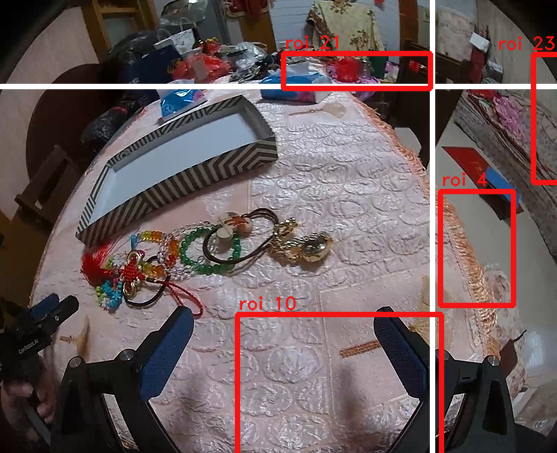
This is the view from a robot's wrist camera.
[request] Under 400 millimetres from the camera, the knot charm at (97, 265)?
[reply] yes
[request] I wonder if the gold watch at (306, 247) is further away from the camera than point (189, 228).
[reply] no
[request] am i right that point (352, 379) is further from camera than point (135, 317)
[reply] no
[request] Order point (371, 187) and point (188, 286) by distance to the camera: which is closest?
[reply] point (188, 286)
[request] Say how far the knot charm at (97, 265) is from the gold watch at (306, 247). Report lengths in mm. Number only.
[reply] 280
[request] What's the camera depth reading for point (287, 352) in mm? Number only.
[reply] 144
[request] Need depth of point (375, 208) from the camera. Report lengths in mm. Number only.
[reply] 199
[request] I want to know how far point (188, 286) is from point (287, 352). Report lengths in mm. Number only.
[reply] 106
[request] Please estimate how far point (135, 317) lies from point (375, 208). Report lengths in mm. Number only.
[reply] 268
